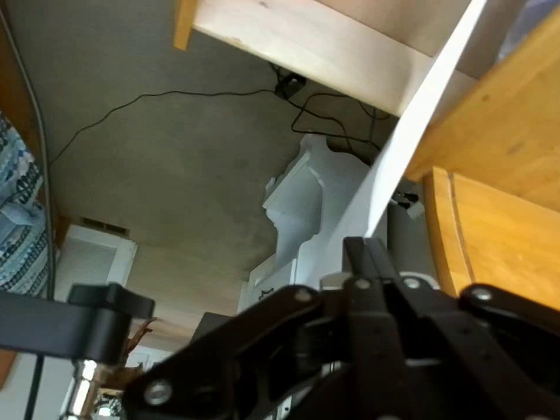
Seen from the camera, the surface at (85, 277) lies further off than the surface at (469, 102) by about 7.7 feet.
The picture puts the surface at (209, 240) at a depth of 8.7 feet.
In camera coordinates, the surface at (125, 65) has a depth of 4.8 feet.
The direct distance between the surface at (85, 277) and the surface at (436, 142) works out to 8.9 feet.
